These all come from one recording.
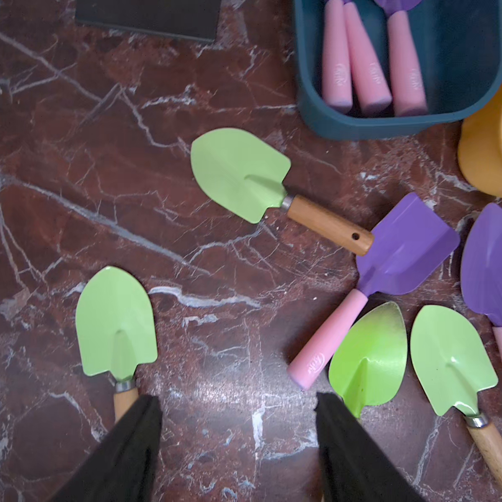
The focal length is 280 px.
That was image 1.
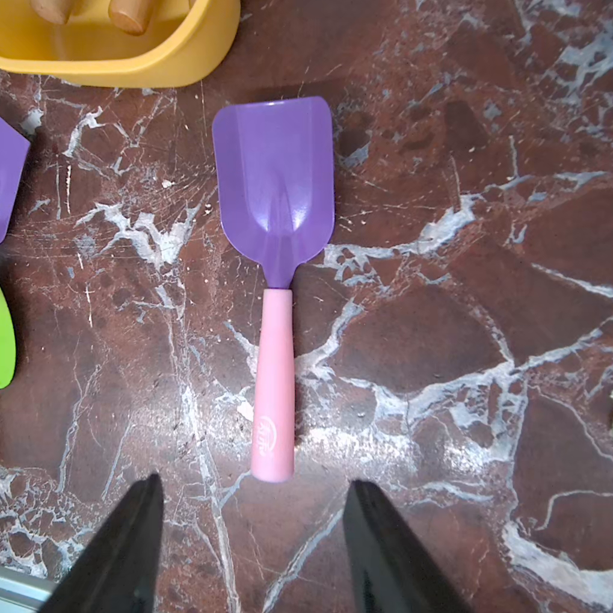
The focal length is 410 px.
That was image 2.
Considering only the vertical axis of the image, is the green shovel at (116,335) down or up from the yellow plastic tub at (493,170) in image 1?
down

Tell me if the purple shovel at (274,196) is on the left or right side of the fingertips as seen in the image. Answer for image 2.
right

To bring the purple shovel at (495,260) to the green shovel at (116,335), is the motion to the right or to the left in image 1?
left

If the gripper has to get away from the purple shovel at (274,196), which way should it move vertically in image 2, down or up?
down

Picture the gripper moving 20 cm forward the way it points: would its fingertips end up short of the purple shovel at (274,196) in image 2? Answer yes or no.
no

